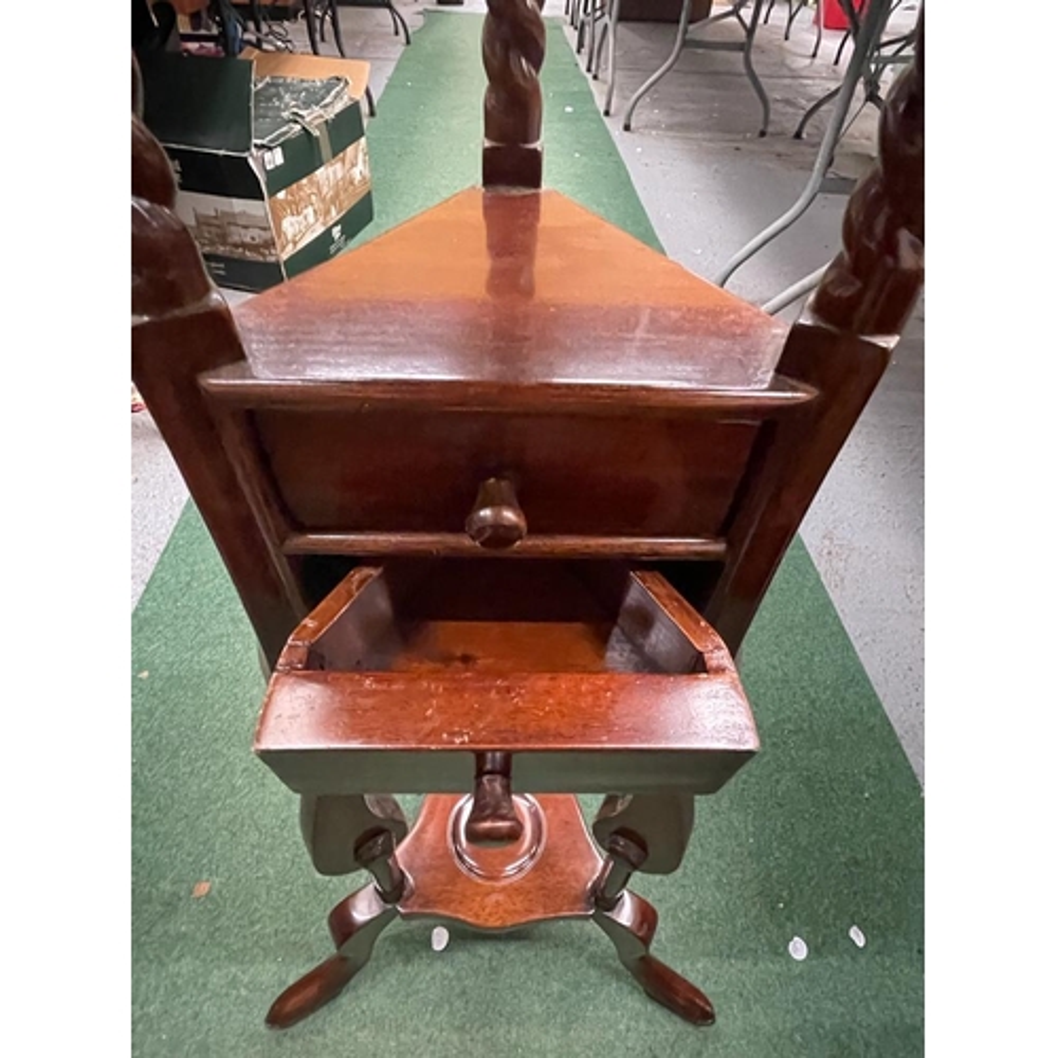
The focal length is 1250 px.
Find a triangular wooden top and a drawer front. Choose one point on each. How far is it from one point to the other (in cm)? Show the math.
Triangular wooden top: at (508, 312), depth ≈ 67.5 cm
Drawer front: at (517, 451), depth ≈ 63.3 cm
Offset across the image ≈ 7.8 cm
Depth offset = 67.5 - 63.3 = 4.2 cm
Total distance = √(offset across the image² + depth offset²) = √(7.8² + 4.2²) = 8.9 cm
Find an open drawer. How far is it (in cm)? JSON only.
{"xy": [504, 682], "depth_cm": 58.5}
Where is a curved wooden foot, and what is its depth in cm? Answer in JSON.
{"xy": [648, 968], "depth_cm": 95.2}
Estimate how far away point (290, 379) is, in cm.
58.4
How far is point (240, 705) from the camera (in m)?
1.182
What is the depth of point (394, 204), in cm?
225.2
